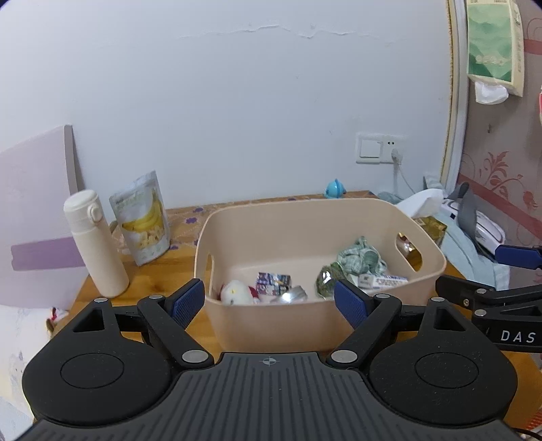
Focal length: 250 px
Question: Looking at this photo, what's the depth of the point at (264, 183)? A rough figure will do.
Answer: Roughly 682mm

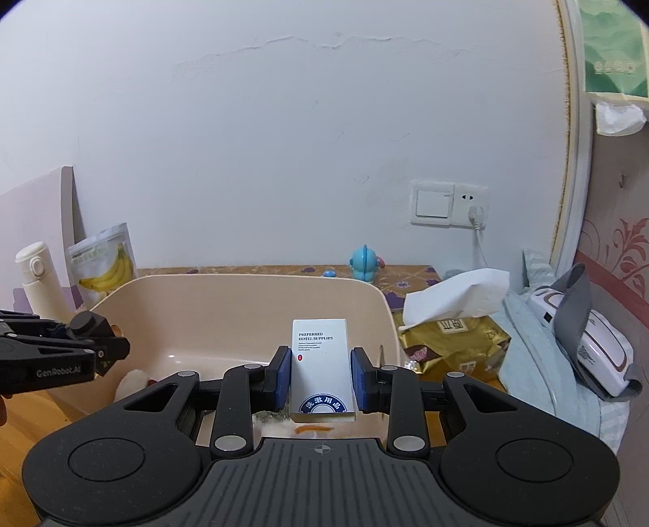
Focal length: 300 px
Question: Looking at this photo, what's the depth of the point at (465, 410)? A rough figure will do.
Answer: Roughly 67mm

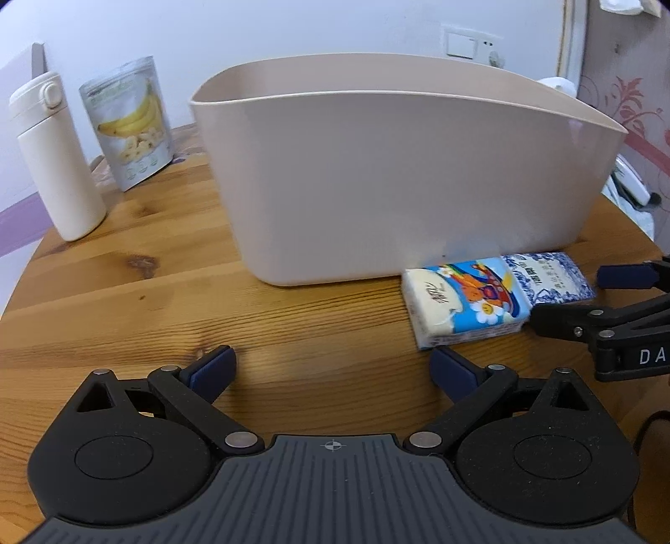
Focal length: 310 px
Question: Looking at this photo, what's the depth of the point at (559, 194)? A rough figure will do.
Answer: Roughly 148mm

